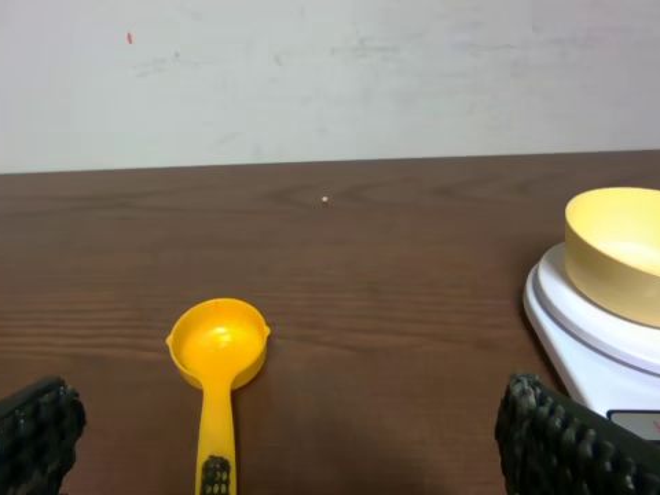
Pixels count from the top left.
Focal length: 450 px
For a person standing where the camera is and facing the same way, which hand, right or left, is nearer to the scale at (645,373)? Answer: right
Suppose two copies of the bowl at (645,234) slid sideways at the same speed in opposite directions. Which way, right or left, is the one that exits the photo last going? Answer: left
